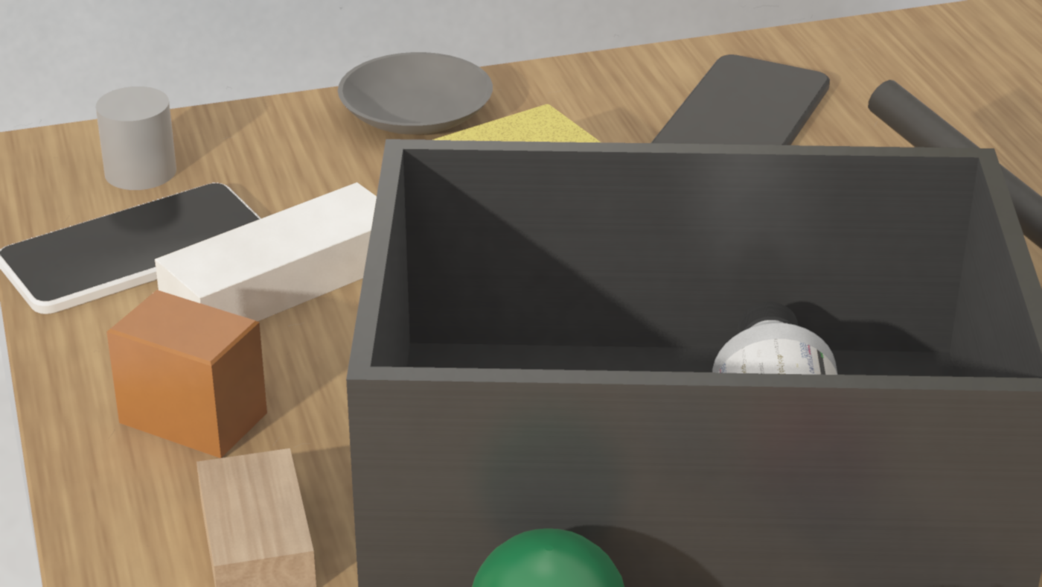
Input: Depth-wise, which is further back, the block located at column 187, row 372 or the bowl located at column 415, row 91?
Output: The bowl.
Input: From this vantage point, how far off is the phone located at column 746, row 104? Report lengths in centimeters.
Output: 126.1 centimetres.
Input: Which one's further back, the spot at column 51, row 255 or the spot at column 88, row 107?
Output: The spot at column 88, row 107.
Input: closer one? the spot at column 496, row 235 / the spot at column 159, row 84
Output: The spot at column 496, row 235.
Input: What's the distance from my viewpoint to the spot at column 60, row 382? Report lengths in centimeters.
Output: 103.2 centimetres.
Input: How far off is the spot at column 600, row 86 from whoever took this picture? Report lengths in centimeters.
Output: 129.9 centimetres.
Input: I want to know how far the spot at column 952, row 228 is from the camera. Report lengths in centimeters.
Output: 100.8 centimetres.
